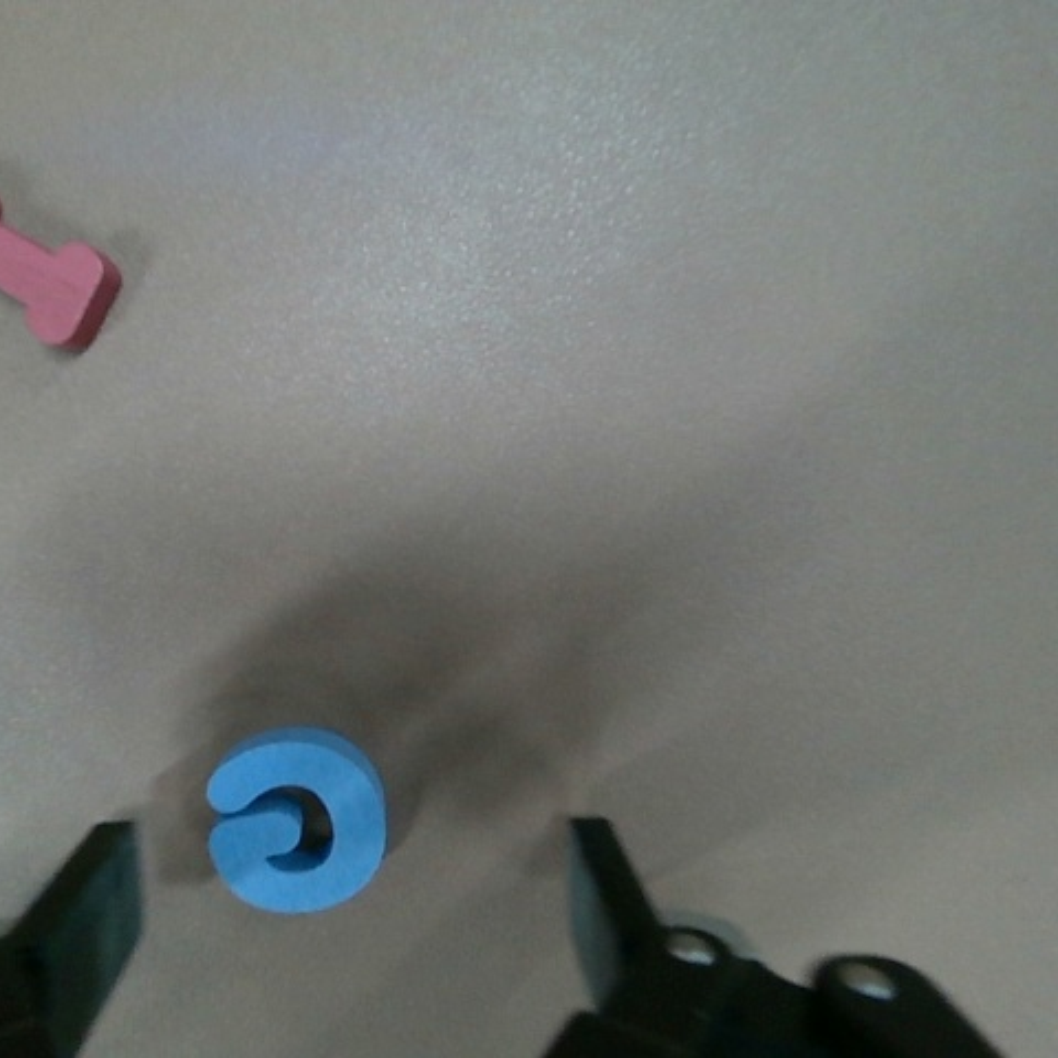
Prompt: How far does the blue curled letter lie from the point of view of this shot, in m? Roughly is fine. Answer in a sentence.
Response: The z-distance from the camera to the blue curled letter is 0.15 m.

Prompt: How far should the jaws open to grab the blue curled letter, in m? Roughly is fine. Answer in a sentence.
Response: The blue curled letter has a width of 0.03 m.

